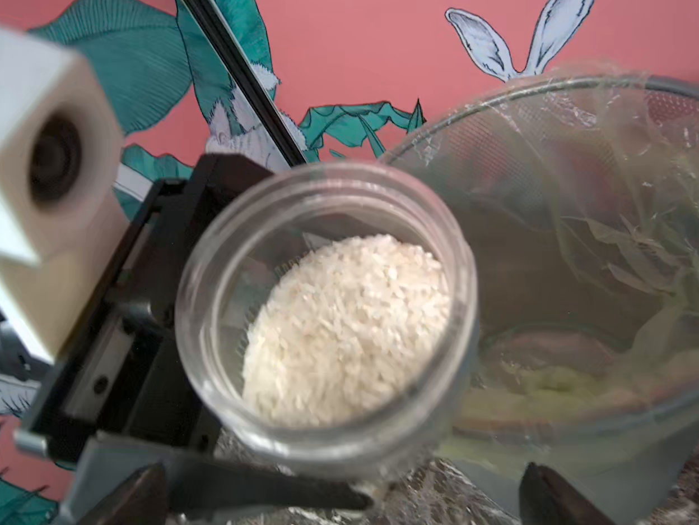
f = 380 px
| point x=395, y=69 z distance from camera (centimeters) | 58.4 |
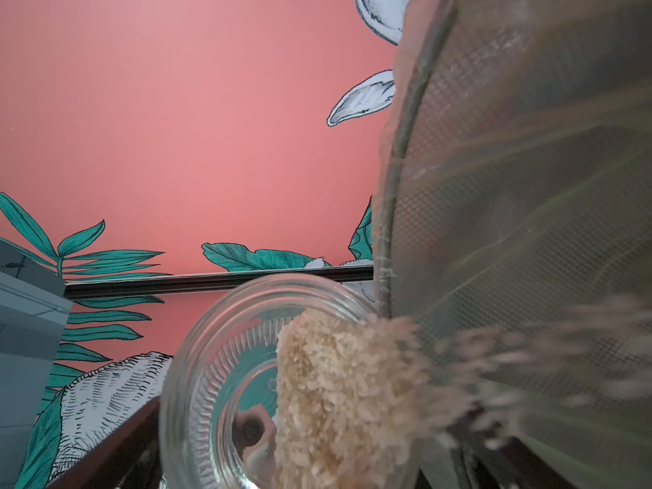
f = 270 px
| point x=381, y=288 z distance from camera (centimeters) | 18.7 |
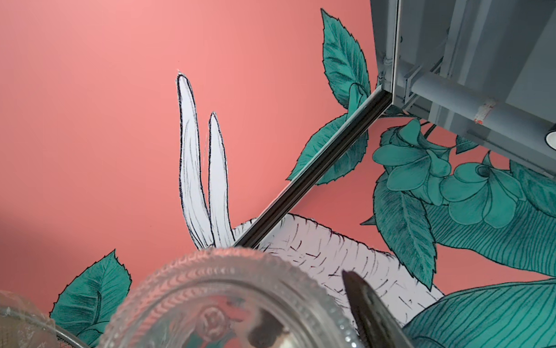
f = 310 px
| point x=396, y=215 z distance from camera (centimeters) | 74.7 |
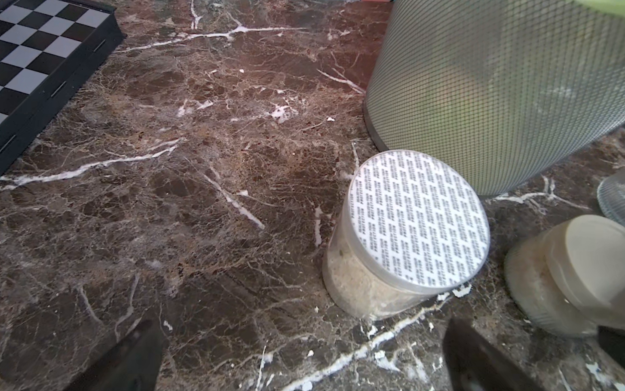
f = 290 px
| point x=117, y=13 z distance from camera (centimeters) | 38.6 |
